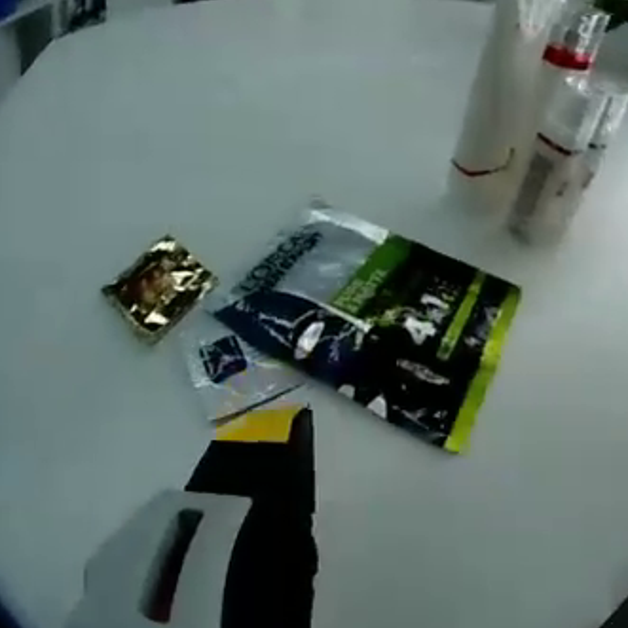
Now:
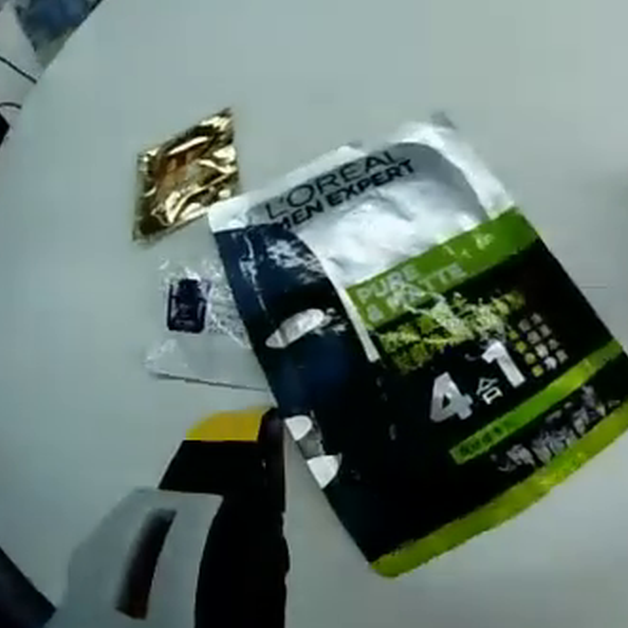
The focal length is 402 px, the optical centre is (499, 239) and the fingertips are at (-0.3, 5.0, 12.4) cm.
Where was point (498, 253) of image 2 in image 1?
[395, 256]
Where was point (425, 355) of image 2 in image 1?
[392, 315]
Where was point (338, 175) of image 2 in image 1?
[279, 252]
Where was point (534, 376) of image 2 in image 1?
[452, 302]
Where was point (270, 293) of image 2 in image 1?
[280, 328]
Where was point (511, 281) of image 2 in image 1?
[411, 267]
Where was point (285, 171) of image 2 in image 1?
[242, 261]
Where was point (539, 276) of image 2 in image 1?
[424, 258]
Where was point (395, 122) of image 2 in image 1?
[293, 214]
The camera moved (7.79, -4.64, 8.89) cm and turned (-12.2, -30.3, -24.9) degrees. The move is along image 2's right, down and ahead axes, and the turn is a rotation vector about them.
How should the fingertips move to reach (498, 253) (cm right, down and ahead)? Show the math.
In image 1: (395, 256)
Lens distortion: small
Without the rotation = (395, 256) rotated by (12.2, 30.3, 24.9) degrees = (629, 171)
Parallax in x = 629 - 498 = 131 px
Pixels from centre = 629 - 499 = 130 px
Depth = (focal length × move right - pixels from centre × move ahead) / parallax = (402 × 7.79 - 130 × 8.89) / 131 = (3131.58 - 1155.7) / 131 = 1975.88 / 131 = 15.1 cm
Right of the camera = (x - centre x) × depth / focal length = (498 - 499) × 15.1 / 402 = 0.0 cm
Down from the camera = (y - centre y) × depth / focal length = (253 - 239) × 15.1 / 402 = 0.5 cm
Offset = (right, down, depth) - fingertips = (0.0, 0.5, 15.1) - (-0.3, 5.0, 12.4) = (0.3, -4.5, 2.7) cm
Would the fingertips close on that exact spot? no
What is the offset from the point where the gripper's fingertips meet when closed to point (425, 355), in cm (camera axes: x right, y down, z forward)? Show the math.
In image 1: (392, 315)
Lens distortion: small
Without the rotation = (392, 315) rotated by (12.2, 30.3, 24.9) degrees = (601, 224)
Parallax in x = 601 - 425 = 176 px
Pixels from centre = 601 - 499 = 102 px
Depth = (focal length × move right - pixels from centre × move ahead) / parallax = (402 × 7.79 - 102 × 8.89) / 176 = (3131.58 - 906.78) / 176 = 2224.8 / 176 = 12.6 cm
Right of the camera ≈ -2.4 cm
Down from the camera ≈ 3.8 cm
Offset = (right, down, depth) - fingertips = (-2.4, 3.8, 12.6) - (-0.3, 5.0, 12.4) = (-2.1, -1.2, 0.2) cm
Would the fingertips close on that exact spot? maybe
